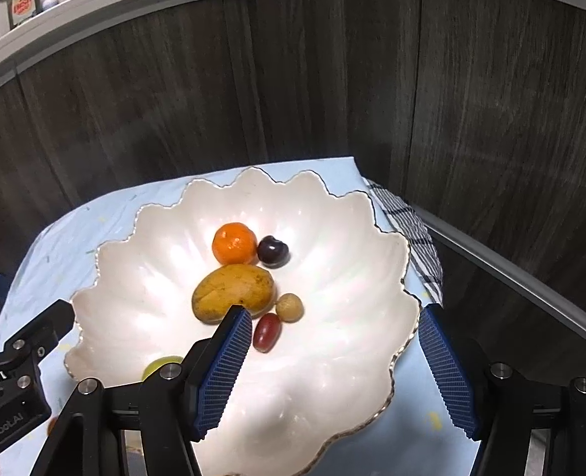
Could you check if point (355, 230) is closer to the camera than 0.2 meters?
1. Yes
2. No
2. No

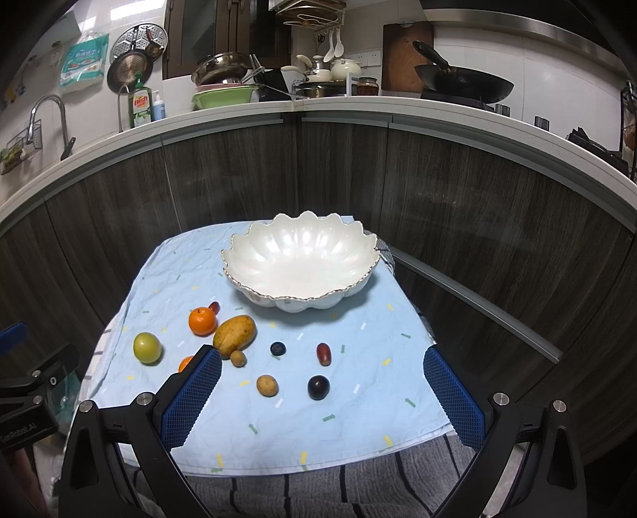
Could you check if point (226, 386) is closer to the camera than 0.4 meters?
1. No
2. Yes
2. Yes

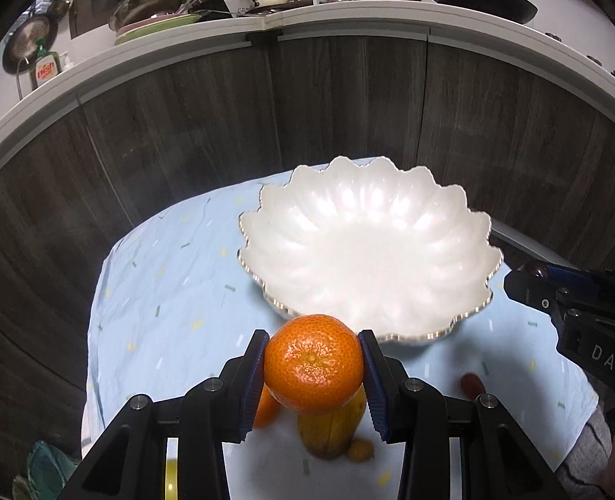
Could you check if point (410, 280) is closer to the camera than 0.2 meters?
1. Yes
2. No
2. No

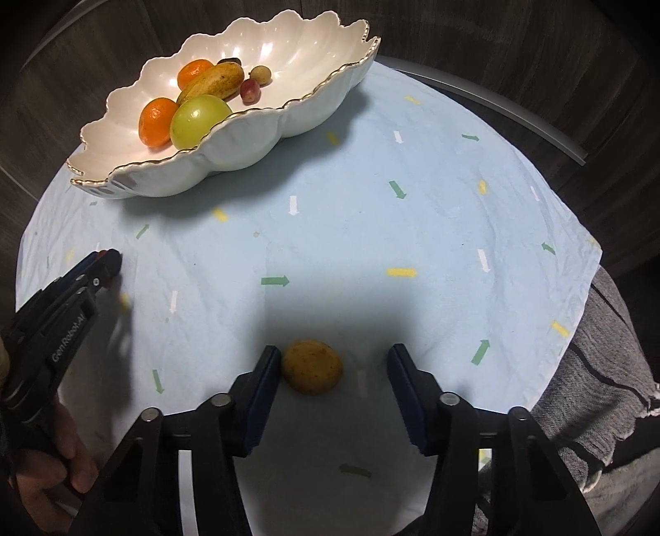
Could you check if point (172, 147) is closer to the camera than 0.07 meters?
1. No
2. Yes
1. No

